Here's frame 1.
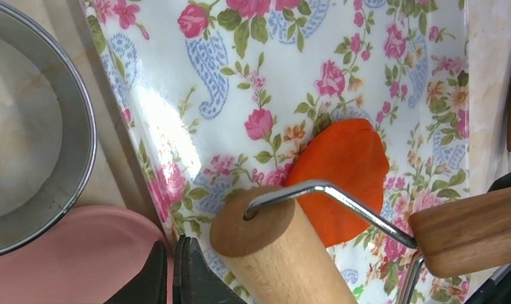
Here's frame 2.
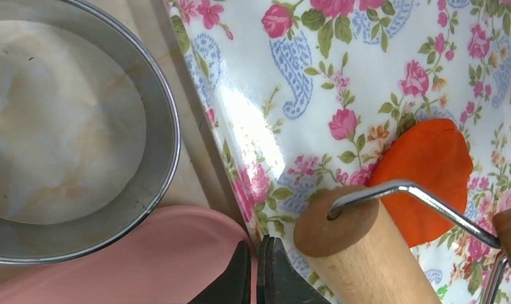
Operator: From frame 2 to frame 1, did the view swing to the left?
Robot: no
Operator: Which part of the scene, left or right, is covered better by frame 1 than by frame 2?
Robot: right
